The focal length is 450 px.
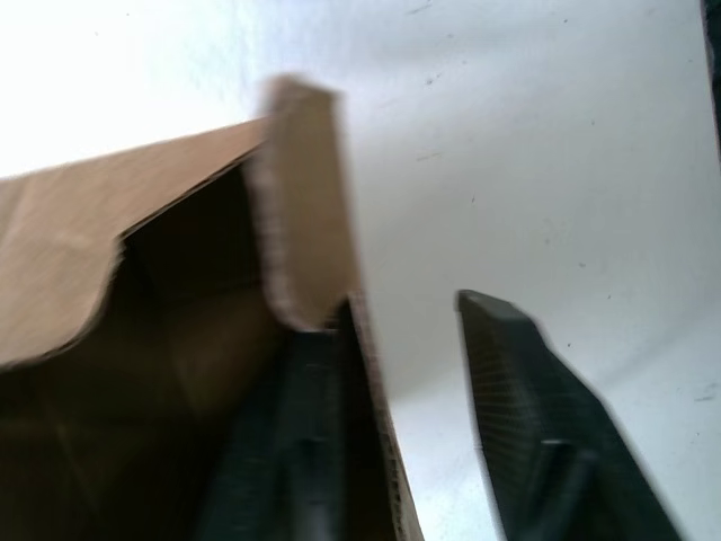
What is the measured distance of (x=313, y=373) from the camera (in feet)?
0.22

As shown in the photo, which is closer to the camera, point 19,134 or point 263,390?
point 263,390

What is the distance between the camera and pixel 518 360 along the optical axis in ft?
0.23

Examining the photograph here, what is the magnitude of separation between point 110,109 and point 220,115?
0.03 m

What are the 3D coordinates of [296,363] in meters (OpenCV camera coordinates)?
(-0.010, 0.015, 0.069)

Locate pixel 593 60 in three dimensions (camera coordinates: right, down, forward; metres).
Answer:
(0.080, -0.072, 0.151)

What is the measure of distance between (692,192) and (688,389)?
0.07 metres

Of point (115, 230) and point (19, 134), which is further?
point (19, 134)

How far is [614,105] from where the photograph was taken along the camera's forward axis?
15.3 centimetres

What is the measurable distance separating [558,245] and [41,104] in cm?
17.0

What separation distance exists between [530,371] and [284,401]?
3.8 centimetres

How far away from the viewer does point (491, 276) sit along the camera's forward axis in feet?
0.49

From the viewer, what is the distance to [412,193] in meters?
0.14

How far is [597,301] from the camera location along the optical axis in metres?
0.16

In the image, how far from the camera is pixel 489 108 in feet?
0.48

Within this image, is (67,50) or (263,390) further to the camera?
(67,50)

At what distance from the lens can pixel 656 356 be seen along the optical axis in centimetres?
16.1

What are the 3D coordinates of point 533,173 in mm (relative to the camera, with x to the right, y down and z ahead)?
(59, -33, 151)

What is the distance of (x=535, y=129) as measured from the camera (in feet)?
0.49

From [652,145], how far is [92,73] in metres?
0.19
